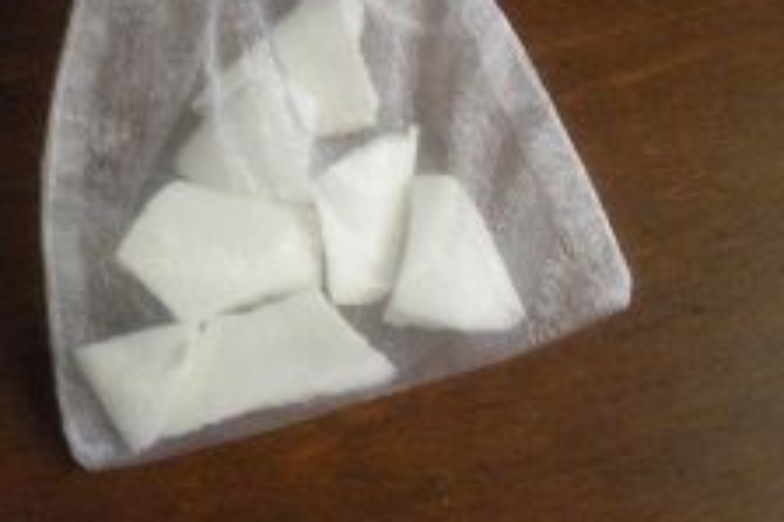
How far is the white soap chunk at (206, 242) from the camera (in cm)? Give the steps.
Edges: (121, 238), (320, 282)
Actual size ≈ 3.7 cm
Size in pixels = √((320 - 121)² + (282 - 238)²) = 204 px
Focal length ≈ 1430 px
Depth = focal length · actual size / size in pixels = 1430 · 3.7 / 204 = 25.9 cm
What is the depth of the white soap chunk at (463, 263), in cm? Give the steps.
Edges: (448, 174), (448, 331)
Actual size ≈ 2.8 cm
Size in pixels = 331 - 174 = 157 px
Depth = focal length · actual size / size in pixels = 1430 · 2.8 / 157 = 25.5 cm
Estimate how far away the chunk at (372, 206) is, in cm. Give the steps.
Edges: (375, 136), (345, 306)
Actual size ≈ 3.1 cm
Size in pixels = √((375 - 345)² + (306 - 136)²) = 173 px
Depth = focal length · actual size / size in pixels = 1430 · 3.1 / 173 = 25.6 cm
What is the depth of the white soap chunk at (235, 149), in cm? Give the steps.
Edges: (176, 158), (312, 158)
Actual size ≈ 2.5 cm
Size in pixels = 312 - 176 = 136 px
Depth = focal length · actual size / size in pixels = 1430 · 2.5 / 136 = 26.3 cm
